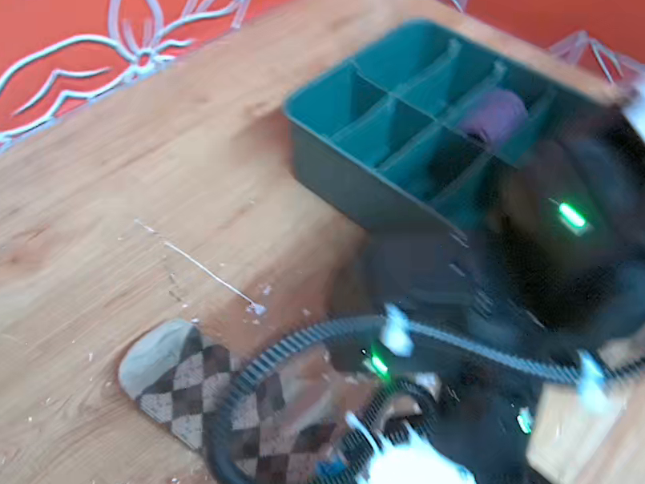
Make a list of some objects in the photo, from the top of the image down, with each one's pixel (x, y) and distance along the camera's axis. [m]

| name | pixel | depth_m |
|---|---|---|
| purple rolled sock | [496, 116] | 0.550 |
| green compartment organizer box | [375, 136] | 0.585 |

